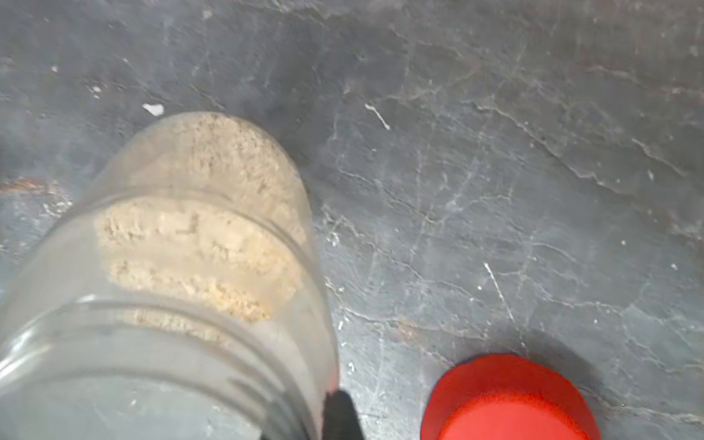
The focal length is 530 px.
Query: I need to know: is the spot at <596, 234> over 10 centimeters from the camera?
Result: Yes.
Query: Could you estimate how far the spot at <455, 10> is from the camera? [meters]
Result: 0.236 meters.
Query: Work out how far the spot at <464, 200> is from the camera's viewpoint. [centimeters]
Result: 24.4 centimeters.
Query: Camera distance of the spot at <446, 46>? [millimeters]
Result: 238 millimeters.
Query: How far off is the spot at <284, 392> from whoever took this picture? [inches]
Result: 3.7 inches.
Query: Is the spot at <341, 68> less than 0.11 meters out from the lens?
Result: No.
